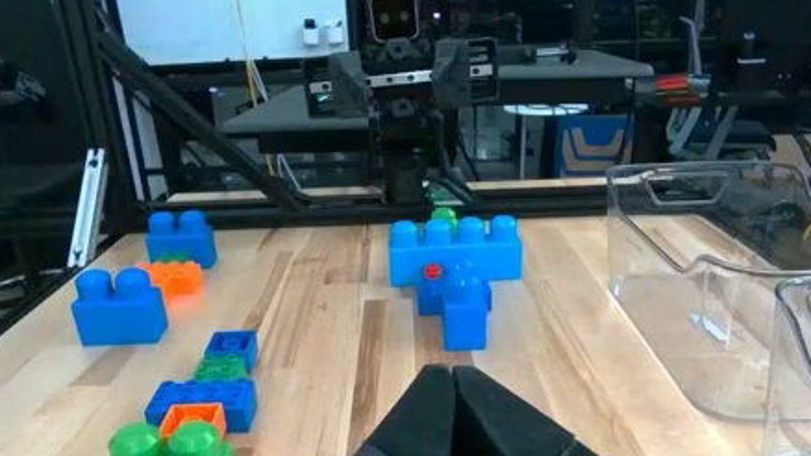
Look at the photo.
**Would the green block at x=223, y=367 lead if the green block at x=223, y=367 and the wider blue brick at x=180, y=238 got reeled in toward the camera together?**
Yes

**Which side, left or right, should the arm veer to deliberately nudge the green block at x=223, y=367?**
Left

